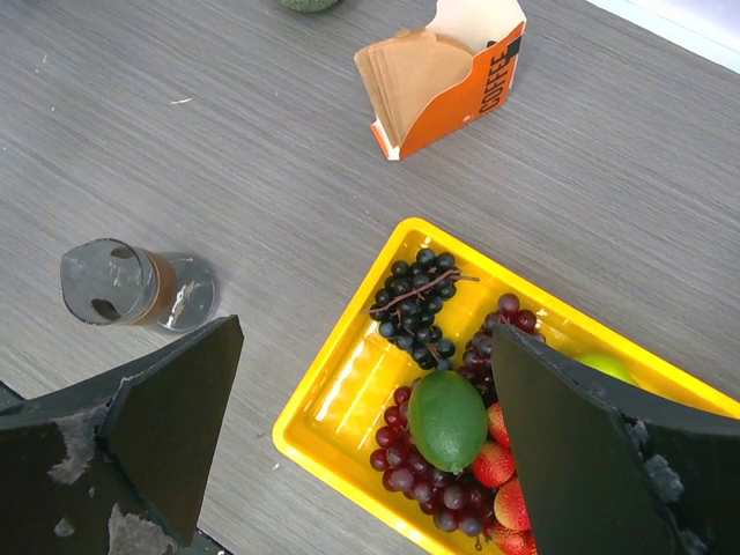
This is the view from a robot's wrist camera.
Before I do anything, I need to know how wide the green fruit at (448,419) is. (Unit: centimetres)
About 7.0 centimetres.
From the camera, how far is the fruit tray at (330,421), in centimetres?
Around 46.1 centimetres.
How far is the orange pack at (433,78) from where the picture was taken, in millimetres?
Roughly 437 millimetres.
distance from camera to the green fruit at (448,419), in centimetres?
Roughly 35.2 centimetres from the viewpoint.
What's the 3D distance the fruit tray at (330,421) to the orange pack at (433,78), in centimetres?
Just about 35.5 centimetres.
